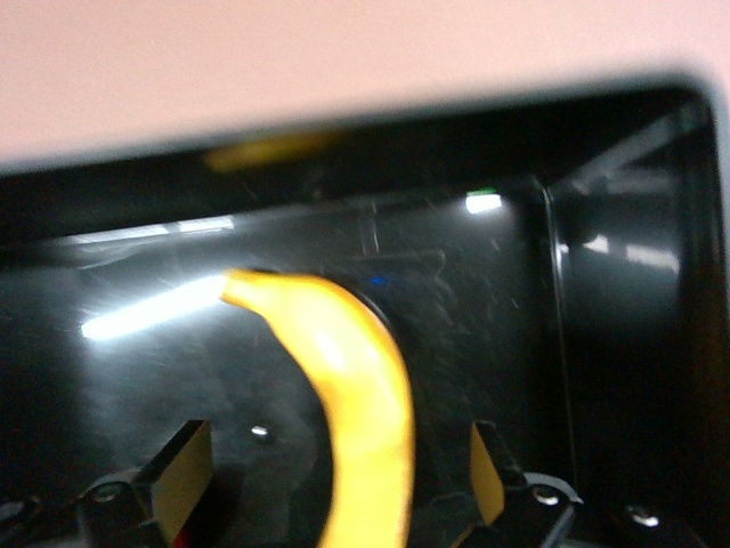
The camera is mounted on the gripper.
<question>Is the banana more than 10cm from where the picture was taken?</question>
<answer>Yes.</answer>
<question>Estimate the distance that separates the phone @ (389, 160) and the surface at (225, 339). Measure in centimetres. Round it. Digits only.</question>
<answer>Not visible.</answer>
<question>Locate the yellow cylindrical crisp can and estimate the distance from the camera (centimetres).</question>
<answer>Yellow cylindrical crisp can not found.</answer>
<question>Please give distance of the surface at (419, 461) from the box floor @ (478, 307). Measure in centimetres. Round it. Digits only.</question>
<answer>8</answer>
